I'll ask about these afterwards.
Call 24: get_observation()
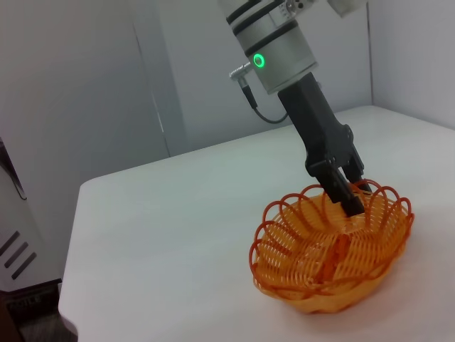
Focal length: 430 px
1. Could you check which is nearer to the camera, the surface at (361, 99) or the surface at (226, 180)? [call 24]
the surface at (226, 180)
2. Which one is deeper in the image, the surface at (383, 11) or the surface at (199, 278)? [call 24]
the surface at (383, 11)
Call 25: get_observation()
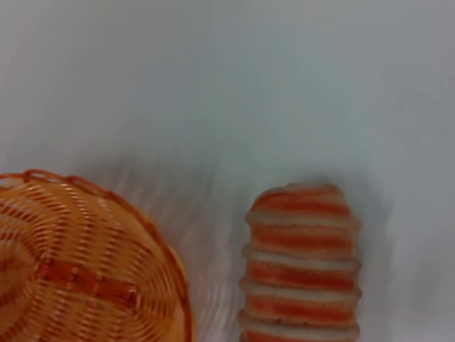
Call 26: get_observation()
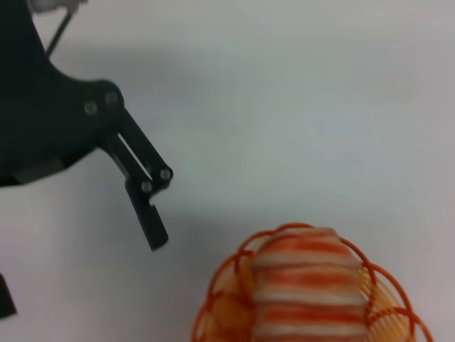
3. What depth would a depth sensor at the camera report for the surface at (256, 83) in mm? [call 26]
around 397 mm
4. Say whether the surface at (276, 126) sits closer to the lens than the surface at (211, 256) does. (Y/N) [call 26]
N
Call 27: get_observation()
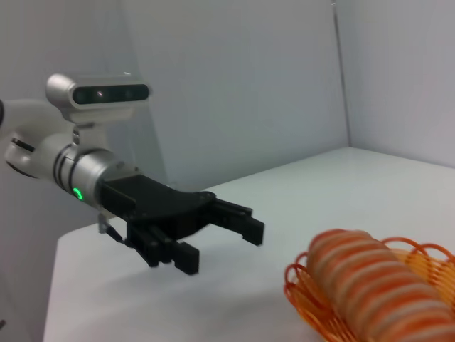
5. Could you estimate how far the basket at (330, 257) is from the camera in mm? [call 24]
around 425 mm
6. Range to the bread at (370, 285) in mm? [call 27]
around 320 mm
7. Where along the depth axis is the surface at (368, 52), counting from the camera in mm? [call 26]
around 426 mm
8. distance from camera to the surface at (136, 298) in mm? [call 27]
around 507 mm
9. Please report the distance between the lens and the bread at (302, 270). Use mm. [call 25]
around 240 mm
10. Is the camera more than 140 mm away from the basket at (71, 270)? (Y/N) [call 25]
Y
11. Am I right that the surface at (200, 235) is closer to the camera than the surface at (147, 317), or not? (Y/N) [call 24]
N
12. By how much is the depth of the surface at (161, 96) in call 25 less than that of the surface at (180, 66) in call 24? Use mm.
533 mm
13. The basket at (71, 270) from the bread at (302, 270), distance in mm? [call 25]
around 162 mm
